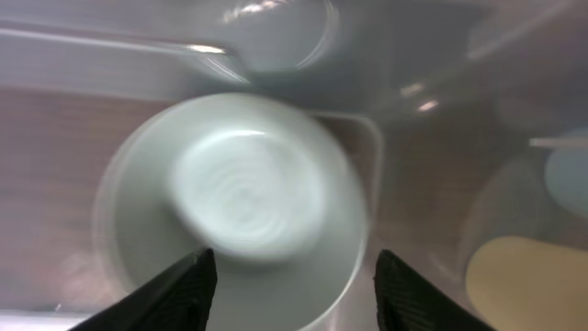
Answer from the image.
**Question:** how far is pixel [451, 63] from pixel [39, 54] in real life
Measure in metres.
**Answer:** 0.256

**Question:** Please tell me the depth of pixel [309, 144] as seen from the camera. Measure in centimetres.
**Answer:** 18.1

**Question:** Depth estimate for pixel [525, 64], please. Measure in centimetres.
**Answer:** 19.5

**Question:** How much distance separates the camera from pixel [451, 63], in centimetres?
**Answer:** 19.3

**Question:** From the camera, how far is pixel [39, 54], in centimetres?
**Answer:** 17.7

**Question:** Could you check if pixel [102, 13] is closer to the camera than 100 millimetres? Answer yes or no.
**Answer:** No

